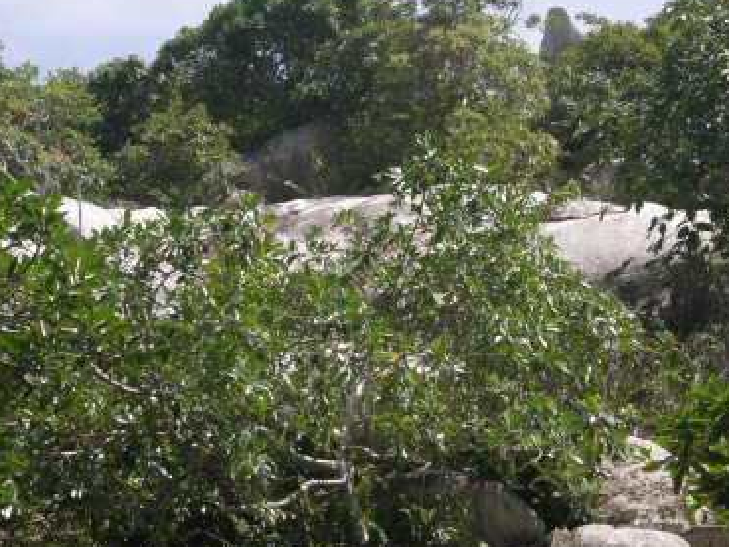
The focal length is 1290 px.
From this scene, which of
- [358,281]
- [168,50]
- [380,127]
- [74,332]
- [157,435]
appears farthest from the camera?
[168,50]

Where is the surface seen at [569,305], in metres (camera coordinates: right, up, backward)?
(1.46, -0.22, -9.18)

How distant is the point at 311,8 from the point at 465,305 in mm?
22237

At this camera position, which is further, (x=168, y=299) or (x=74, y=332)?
(x=168, y=299)

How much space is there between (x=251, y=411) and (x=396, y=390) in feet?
3.27

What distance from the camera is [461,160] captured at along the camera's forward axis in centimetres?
939

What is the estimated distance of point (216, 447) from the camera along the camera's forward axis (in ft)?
25.7

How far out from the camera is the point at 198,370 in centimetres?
767

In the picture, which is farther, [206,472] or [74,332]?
[206,472]

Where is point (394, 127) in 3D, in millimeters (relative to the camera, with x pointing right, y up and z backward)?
(561, 2769, -24366)

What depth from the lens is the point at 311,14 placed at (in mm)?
30667

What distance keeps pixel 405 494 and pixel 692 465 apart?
5.23m

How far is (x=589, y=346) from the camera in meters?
9.32

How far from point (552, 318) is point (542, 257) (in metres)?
0.57

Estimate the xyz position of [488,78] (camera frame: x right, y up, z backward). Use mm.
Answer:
(2320, 3646, -23945)

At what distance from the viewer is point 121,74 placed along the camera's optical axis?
32201mm

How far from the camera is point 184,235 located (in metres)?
8.70

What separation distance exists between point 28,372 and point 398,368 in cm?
355

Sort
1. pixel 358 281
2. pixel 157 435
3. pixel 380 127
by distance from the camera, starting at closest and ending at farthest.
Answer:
pixel 157 435 → pixel 358 281 → pixel 380 127

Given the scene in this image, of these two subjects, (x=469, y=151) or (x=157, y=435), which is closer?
(x=157, y=435)

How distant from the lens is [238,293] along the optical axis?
8.24 meters

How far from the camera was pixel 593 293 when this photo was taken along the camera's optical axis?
30.8 ft

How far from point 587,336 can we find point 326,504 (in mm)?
2200
